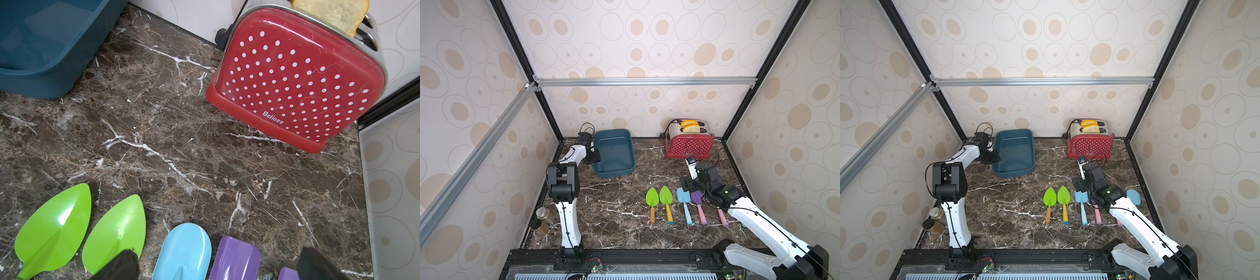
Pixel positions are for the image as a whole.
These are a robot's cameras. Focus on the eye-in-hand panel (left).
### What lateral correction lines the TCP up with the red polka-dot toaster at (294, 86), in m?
0.119 m right

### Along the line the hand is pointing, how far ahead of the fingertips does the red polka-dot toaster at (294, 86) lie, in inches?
Approximately 9.3 in

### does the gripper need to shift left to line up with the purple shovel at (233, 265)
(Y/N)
N

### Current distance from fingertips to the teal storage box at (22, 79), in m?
Approximately 0.333 m

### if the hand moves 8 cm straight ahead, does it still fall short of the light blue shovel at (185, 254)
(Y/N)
Y

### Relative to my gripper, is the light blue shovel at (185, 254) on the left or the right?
Left

